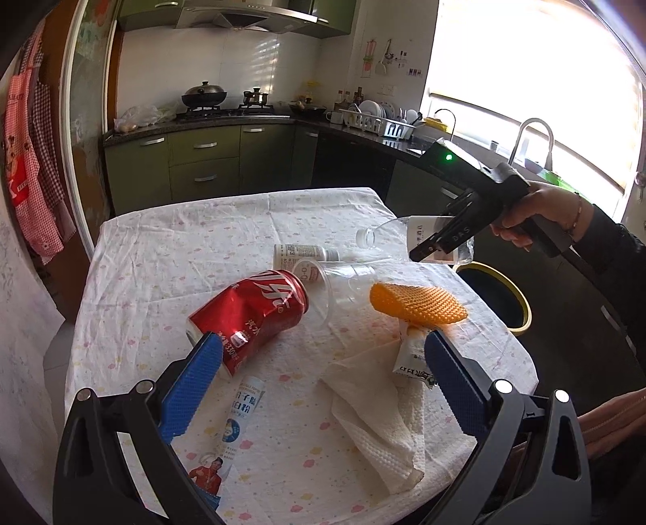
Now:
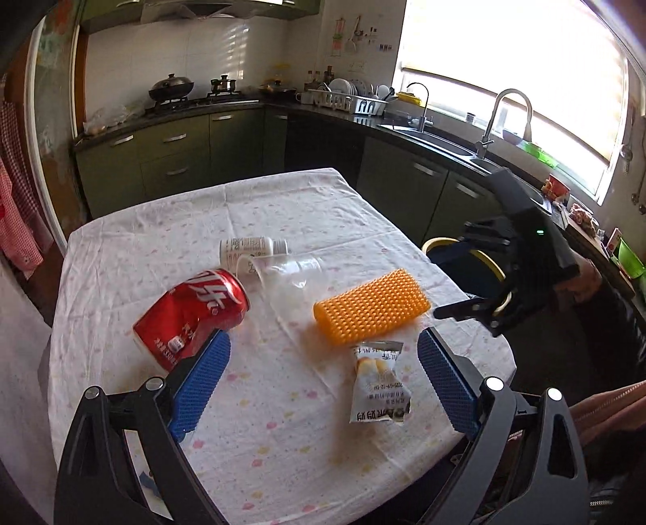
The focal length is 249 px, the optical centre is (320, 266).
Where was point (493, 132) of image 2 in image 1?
[515, 161]
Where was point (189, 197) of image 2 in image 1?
[233, 202]
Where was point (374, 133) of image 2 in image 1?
[403, 157]
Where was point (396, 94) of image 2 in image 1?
[423, 119]
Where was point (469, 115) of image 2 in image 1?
[493, 143]
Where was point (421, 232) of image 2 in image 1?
hidden
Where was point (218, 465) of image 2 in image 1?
[268, 466]
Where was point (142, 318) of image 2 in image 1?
[200, 310]
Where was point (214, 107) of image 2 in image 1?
[246, 119]
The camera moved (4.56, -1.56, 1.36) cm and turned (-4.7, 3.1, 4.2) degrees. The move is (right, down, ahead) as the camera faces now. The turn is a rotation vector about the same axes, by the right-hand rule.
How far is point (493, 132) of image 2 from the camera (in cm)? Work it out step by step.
Same point in image 1: (515, 161)
Lens distortion: too large to triangulate
Estimated depth ≈ 94.0 cm
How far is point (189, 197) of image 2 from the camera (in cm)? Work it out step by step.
Same point in image 1: (233, 202)
Lens distortion: too large to triangulate
Estimated depth ≈ 40.5 cm
